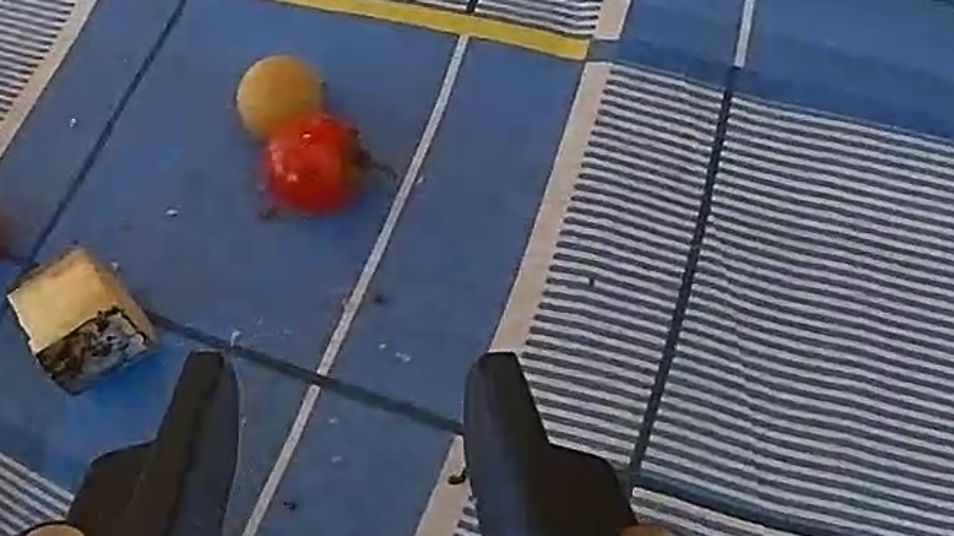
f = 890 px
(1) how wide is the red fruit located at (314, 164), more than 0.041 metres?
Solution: no
